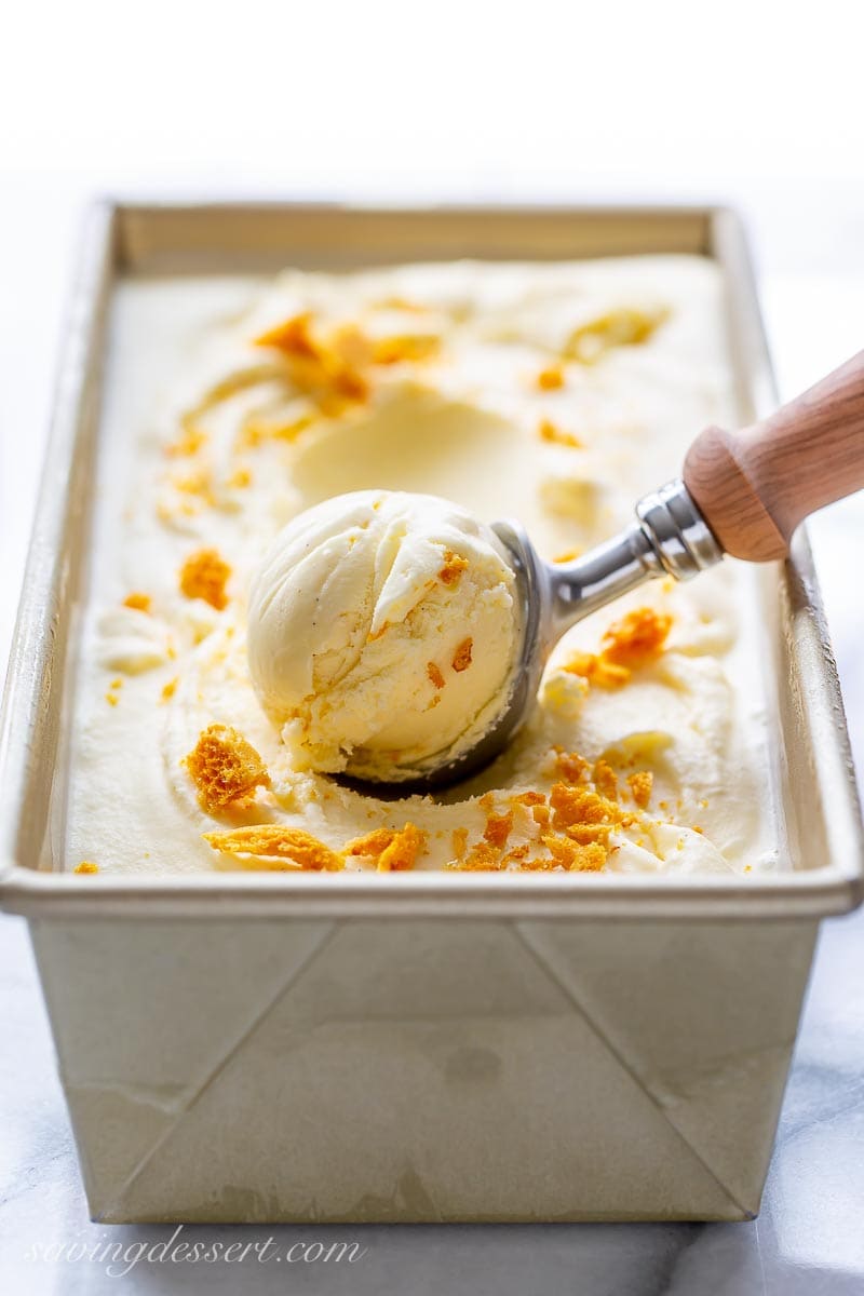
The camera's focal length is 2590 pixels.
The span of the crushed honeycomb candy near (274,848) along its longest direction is 2.1 cm.
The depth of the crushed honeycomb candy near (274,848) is 38.0 cm.
